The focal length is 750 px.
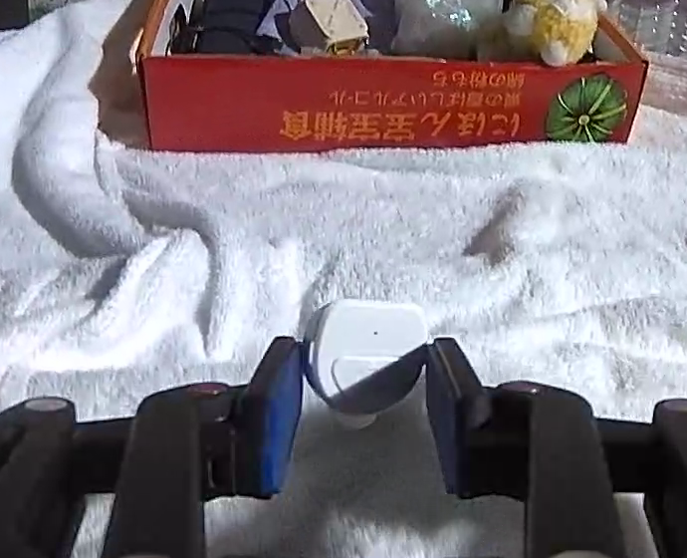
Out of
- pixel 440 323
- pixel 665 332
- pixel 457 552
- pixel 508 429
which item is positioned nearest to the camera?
pixel 508 429

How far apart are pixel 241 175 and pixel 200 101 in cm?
5.3

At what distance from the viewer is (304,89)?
1.431 ft

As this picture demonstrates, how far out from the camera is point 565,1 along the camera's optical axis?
41.3cm

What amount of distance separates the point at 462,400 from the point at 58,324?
216 millimetres

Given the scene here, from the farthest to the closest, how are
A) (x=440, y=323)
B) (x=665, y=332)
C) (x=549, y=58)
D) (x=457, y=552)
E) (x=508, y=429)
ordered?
(x=549, y=58) → (x=440, y=323) → (x=665, y=332) → (x=457, y=552) → (x=508, y=429)

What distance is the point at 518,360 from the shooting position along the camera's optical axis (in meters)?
0.273

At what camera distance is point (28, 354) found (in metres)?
0.267

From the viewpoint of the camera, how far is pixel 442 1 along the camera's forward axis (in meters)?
0.500

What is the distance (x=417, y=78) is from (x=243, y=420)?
36.7cm

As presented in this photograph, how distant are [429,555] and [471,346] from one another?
10.2 cm

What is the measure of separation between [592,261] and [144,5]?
1.326ft

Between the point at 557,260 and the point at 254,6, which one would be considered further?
the point at 254,6

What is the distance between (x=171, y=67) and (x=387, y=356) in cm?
32.6

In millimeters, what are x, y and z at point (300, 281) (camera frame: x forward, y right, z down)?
(327, -19, 1)

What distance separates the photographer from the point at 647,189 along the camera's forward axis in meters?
0.439

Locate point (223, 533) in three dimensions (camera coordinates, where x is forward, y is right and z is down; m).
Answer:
(0.230, -0.039, 0.083)

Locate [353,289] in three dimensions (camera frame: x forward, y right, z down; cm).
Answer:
(32.1, 0.4, 0.5)

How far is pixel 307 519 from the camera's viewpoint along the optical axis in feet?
0.775

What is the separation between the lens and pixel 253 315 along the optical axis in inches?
12.08

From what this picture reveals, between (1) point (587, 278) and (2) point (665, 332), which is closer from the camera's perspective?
(2) point (665, 332)

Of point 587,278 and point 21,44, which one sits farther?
point 21,44

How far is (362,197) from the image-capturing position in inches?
16.78
